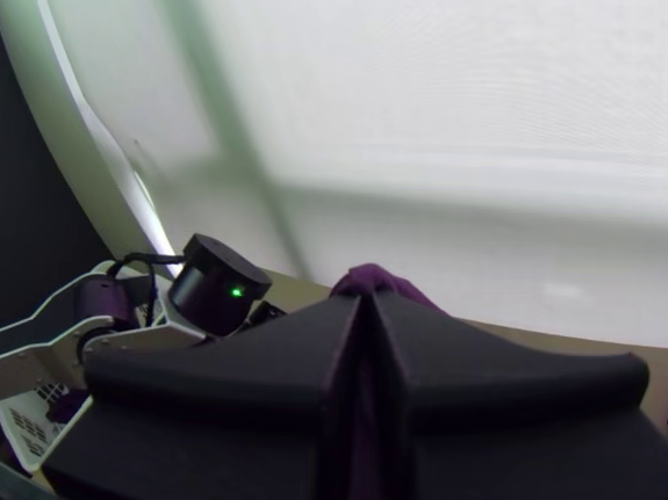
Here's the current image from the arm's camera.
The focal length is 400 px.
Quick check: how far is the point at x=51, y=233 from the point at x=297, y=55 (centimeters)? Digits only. 139.4
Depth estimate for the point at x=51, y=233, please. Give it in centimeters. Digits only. 132.8
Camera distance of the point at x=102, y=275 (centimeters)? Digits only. 26.3
